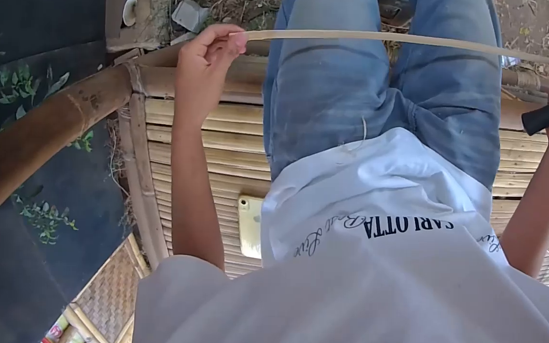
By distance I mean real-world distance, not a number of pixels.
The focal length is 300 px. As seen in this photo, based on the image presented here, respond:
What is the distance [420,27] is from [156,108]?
0.470 meters

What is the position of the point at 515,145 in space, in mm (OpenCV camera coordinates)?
(423, -31, 397)

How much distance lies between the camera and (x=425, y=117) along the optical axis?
0.317 meters

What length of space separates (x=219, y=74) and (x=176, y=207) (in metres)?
0.175

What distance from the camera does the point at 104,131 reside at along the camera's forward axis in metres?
1.195

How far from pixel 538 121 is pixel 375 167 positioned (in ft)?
0.816

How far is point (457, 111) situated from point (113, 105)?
51.4cm

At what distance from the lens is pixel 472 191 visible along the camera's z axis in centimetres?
31.6

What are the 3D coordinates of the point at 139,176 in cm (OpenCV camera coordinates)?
(-28.8, 2.0, 58.5)

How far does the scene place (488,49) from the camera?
290mm

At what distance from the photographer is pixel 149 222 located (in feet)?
2.089

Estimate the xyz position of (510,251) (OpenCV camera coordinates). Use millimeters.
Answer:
(307, 126, 298)

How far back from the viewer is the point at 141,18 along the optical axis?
100.6 cm

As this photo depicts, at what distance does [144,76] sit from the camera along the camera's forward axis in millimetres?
491

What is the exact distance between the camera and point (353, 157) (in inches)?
12.71

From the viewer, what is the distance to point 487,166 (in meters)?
0.324
